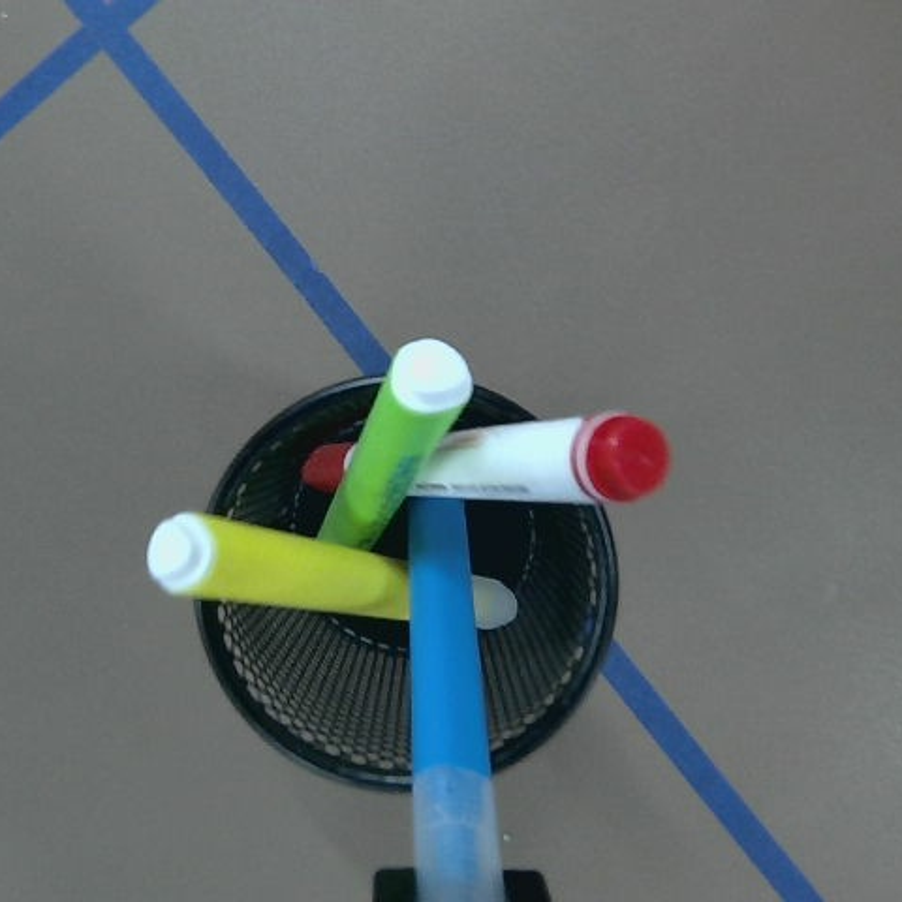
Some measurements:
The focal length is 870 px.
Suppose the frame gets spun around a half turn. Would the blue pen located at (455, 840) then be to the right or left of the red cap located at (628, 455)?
Right
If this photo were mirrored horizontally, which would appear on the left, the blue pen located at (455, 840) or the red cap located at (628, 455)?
The red cap
